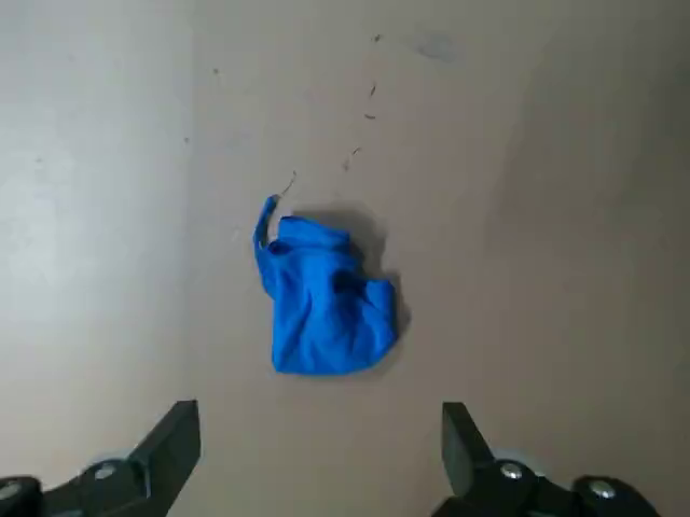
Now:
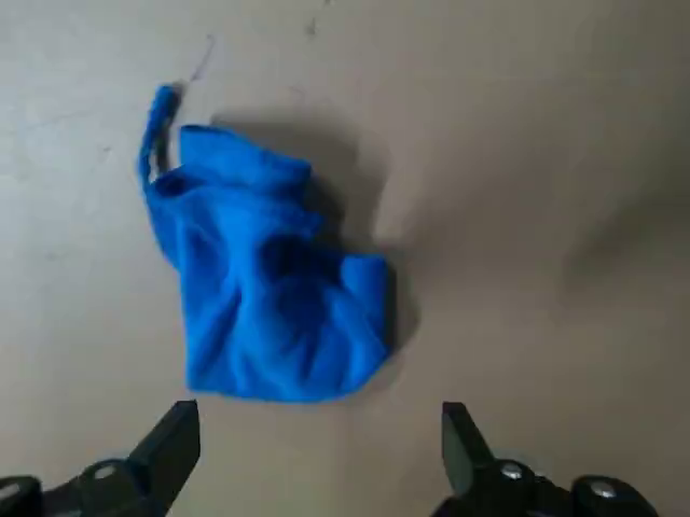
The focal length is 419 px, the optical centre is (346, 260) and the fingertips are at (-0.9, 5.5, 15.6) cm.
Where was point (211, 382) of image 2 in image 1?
[289, 366]
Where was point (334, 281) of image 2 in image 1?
[362, 296]
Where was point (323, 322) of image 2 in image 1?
[357, 321]
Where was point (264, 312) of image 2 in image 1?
[325, 316]
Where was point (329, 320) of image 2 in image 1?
[361, 318]
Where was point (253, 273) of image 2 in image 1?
[321, 293]
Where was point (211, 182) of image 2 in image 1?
[299, 245]
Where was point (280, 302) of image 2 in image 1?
[335, 308]
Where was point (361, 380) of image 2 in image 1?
[380, 356]
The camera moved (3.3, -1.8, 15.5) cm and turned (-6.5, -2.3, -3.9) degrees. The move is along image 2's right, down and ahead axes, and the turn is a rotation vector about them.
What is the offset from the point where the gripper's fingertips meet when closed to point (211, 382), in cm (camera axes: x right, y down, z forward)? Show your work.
Match in image 1: (289, 366)
Lens distortion: small
With the camera's turn undone = (289, 366) rotated by (6.5, 2.3, 3.9) degrees = (302, 313)
Disparity in x = 302 − 211 = 91 px
Pixels from centre = 302 − 346 = -44 px
Depth = (focal length × move right − pixels from centre × move ahead) ÷ disparity = (419 × 3.3 − (-44) × 15.5) ÷ 91 = (1382.7 − (-682)) ÷ 91 = 2064.7 ÷ 91 = 22.7 cm
Right of the camera = (x − centre x) × depth ÷ focal length = (211 − 346) × 22.7 ÷ 419 = -7.3 cm
Down from the camera = (y − centre y) × depth ÷ focal length = (382 − 260) × 22.7 ÷ 419 = 6.6 cm
Offset = (right, down, depth) − fingertips = (-7.3, 6.6, 22.7) − (-0.9, 5.5, 15.6) = (-6.4, 1.1, 7.1) cm
Between the fingers? no
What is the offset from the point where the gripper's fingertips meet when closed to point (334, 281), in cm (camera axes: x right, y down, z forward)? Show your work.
Match in image 1: (362, 296)
Lens distortion: small
With the camera's turn undone = (362, 296) rotated by (6.5, 2.3, 3.9) degrees = (378, 250)
Disparity in x = 378 − 334 = 44 px
Pixels from centre = 378 − 346 = 32 px
Depth = (focal length × move right − pixels from centre × move ahead) ÷ disparity = (419 × 3.3 − 32 × 15.5) ÷ 44 = (1382.7 − 496) ÷ 44 = 886.7 ÷ 44 = 20.2 cm
Right of the camera = (x − centre x) × depth ÷ focal length = (334 − 346) × 20.2 ÷ 419 = -0.6 cm
Down from the camera = (y − centre y) × depth ÷ focal length = (281 − 260) × 20.2 ÷ 419 = 1.0 cm
Offset = (right, down, depth) − fingertips = (-0.6, 1.0, 20.2) − (-0.9, 5.5, 15.6) = (0.3, -4.5, 4.6) cm
Between the fingers? no
